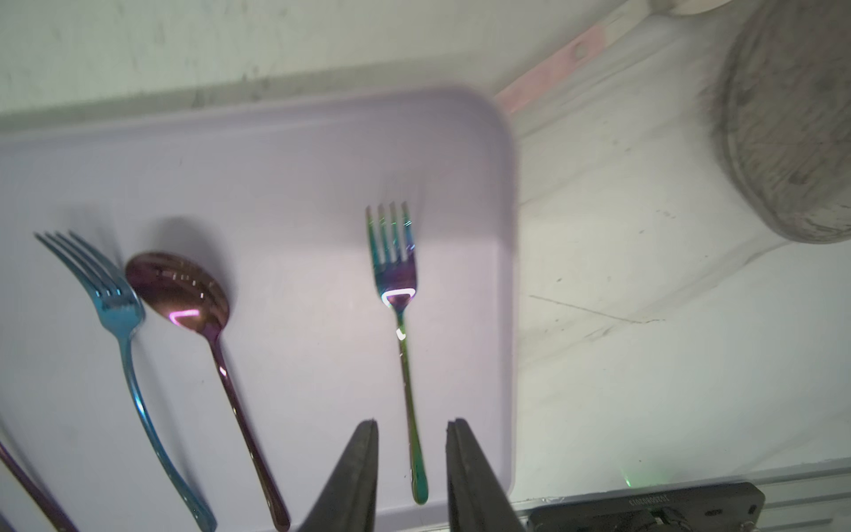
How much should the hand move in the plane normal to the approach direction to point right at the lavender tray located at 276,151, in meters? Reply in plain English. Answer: To line the gripper up with the lavender tray located at 276,151 in its own frame, it should move 0.070m to the left and 0.069m up.
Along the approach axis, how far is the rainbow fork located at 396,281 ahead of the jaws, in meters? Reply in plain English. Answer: Only counting the approach direction, the rainbow fork located at 396,281 is forward of the fingertip plane by 0.083m.
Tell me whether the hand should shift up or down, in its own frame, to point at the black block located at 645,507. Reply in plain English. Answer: In the end effector's frame, pointing straight at the black block located at 645,507 requires the gripper to move down.
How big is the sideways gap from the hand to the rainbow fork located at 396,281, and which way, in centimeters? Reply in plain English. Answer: In the left-right direction, the rainbow fork located at 396,281 is displaced from the claw by 1.3cm to the left.
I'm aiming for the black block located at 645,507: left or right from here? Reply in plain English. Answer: To reach the black block located at 645,507, the hand has to go right.
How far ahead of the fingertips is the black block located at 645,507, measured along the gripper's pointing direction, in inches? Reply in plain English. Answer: The gripper's remaining advance to be level with the black block located at 645,507 is 3.0in.
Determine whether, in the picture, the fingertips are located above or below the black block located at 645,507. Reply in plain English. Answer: In the picture, the fingertips are above the black block located at 645,507.
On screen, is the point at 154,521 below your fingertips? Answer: Yes.
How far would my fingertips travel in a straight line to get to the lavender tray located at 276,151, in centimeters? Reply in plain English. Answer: Measured at the fingertips, my distance to the lavender tray located at 276,151 is 13.4cm.
